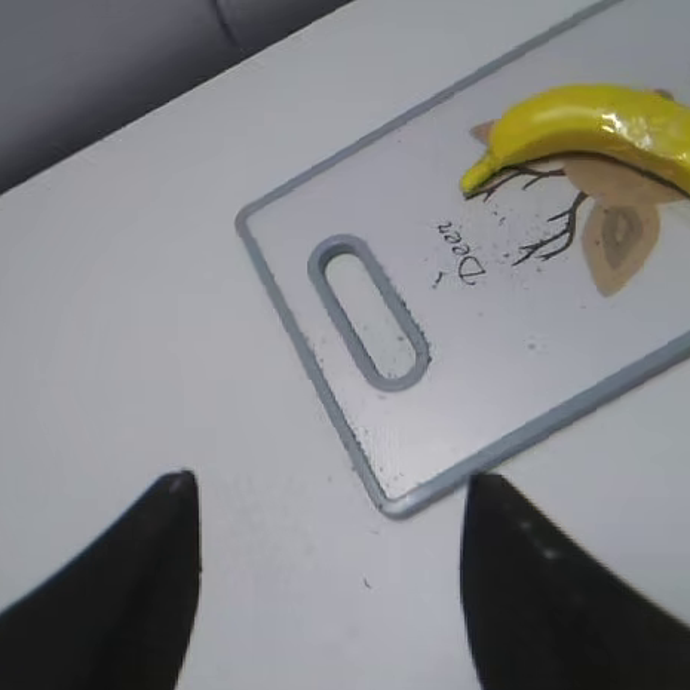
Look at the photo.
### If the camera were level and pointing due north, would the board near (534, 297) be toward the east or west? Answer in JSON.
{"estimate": "east"}

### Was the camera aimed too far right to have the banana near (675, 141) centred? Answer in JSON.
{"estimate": "no"}

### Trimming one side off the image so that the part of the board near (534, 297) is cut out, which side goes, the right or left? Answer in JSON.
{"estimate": "right"}

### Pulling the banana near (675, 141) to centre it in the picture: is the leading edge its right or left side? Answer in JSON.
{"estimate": "left"}

